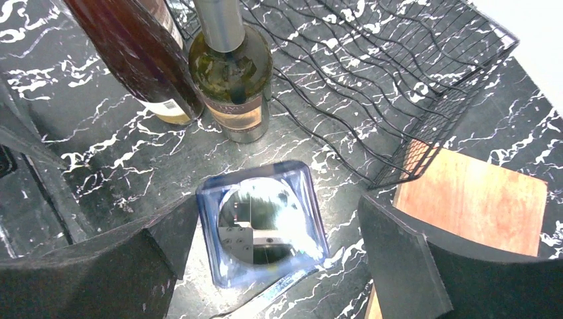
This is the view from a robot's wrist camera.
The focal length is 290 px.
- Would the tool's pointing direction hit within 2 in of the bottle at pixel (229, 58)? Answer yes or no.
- Yes.
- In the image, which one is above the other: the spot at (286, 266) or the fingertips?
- The fingertips appear above the spot at (286, 266) in the image.
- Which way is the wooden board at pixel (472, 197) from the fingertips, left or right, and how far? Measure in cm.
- Looks like 28.7 cm right.
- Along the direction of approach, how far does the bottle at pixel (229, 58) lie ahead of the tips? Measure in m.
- Approximately 0.118 m.
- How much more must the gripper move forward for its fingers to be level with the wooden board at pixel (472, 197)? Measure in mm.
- 147 mm from the fingertips.
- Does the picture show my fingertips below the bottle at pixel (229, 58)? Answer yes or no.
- Yes.
